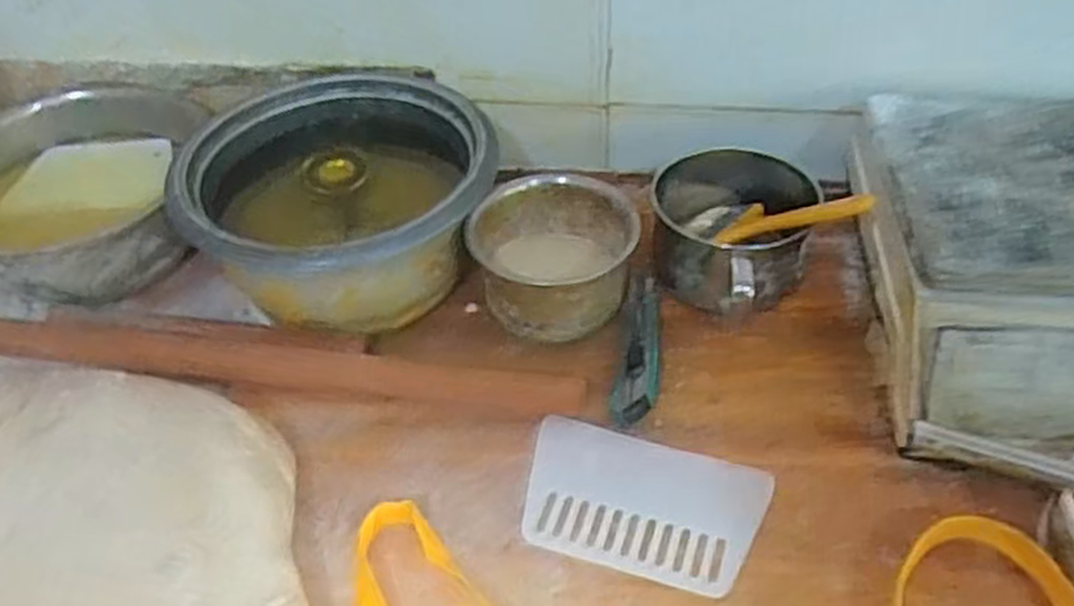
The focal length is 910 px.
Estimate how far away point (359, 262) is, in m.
0.697
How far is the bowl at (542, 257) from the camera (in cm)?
72.4
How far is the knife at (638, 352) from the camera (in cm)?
68.9
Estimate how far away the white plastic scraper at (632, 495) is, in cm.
61.1
